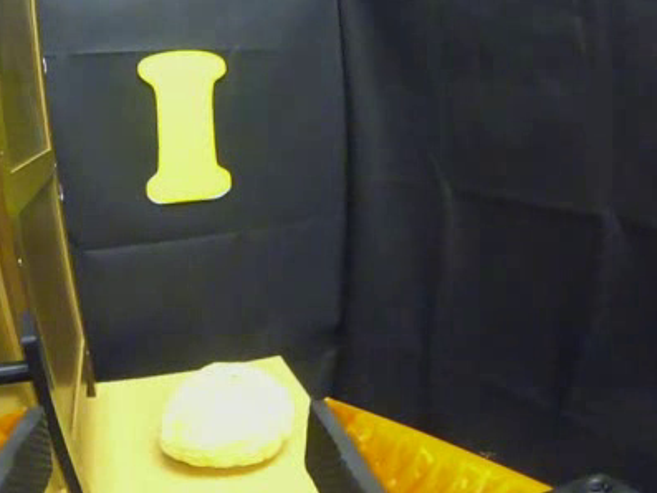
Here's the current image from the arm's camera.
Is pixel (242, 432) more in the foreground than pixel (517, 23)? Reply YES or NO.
YES
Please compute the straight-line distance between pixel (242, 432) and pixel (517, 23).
73.1 cm
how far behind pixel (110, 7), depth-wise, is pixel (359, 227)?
33.5 cm
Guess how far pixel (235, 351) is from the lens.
105.0 cm
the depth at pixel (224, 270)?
100.1 cm
